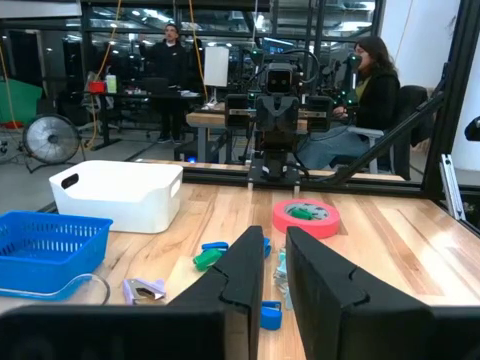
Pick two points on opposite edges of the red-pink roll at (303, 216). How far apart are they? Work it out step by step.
True size ≈ 11.4 cm
Endpoints: (273, 211), (339, 223)
Size in the image = √((339 − 273)² + (223 − 211)²) = 67 px
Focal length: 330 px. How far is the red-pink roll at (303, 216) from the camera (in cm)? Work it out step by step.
Depth = focal length × true size / size in the image = 330 × 11.4 / 67 = 56.1 cm
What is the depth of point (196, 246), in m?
0.494
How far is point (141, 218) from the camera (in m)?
0.511
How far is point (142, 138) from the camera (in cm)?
468.3
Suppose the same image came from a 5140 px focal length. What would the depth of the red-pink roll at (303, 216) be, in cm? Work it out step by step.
Depth = focal length × true size / size in the image = 5140 × 11.4 / 67 = 874.6 cm
